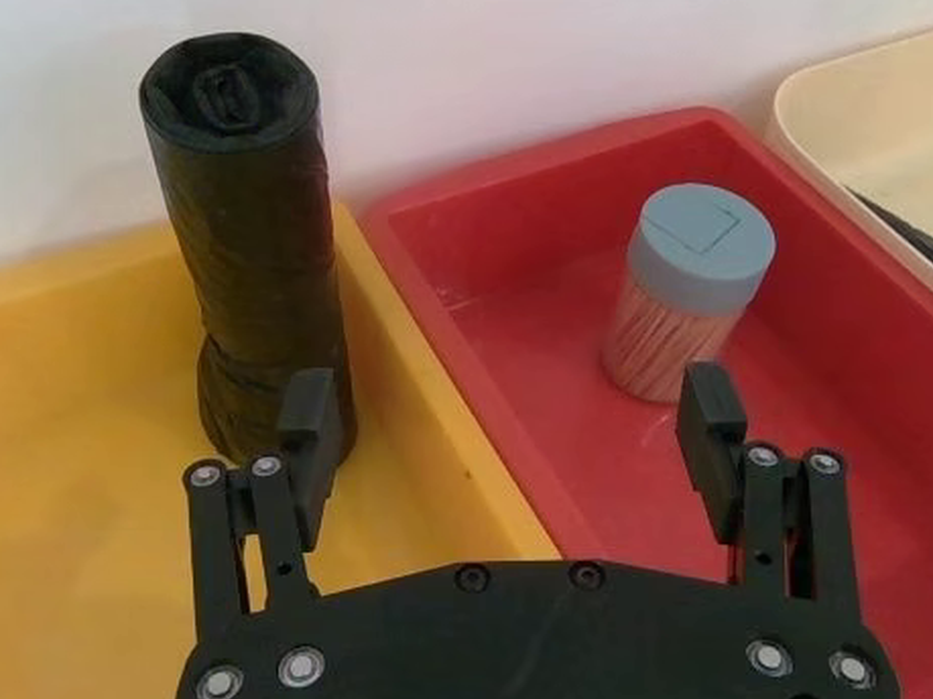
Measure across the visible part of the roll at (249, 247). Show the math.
Real size ≈ 3.9 cm
Edge pixels: (183, 255), (333, 238)
Size in pixels = √((333 - 183)² + (255 - 238)²) = 151 px
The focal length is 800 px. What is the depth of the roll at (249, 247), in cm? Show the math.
Distance from the camera = focal length · real size / size in pixels = 800 · 3.9 / 151 = 20.7 cm
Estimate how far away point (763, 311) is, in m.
0.369
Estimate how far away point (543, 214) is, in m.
0.352
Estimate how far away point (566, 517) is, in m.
0.230
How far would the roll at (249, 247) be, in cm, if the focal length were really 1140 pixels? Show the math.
Distance from the camera = focal length · real size / size in pixels = 1140 · 3.9 / 151 = 29.4 cm
